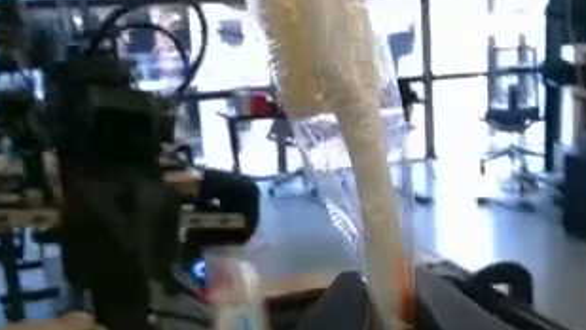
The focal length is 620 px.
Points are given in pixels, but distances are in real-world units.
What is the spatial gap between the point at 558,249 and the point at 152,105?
3.171 metres

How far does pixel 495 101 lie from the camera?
4.914m

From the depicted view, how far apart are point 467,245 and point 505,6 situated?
2.498 meters

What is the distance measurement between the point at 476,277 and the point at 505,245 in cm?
280.5

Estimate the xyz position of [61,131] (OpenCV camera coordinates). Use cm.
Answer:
(-15.7, -2.2, 43.4)

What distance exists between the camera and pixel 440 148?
197.58 inches

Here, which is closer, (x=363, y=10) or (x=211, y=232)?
(x=363, y=10)

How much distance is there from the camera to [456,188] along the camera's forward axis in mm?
4585

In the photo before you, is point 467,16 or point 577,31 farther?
point 467,16

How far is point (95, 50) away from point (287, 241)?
302.2 centimetres

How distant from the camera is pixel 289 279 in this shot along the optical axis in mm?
760

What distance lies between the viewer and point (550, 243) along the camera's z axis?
325.8 centimetres

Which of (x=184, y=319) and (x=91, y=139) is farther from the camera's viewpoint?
(x=184, y=319)

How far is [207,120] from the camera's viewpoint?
4.549 metres

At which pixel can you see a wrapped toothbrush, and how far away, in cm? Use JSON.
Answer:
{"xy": [332, 61], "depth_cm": 11.9}

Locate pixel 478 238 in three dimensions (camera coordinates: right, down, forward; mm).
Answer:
(1068, 419, 3457)

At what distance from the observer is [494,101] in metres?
4.932

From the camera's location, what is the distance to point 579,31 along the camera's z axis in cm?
393.1
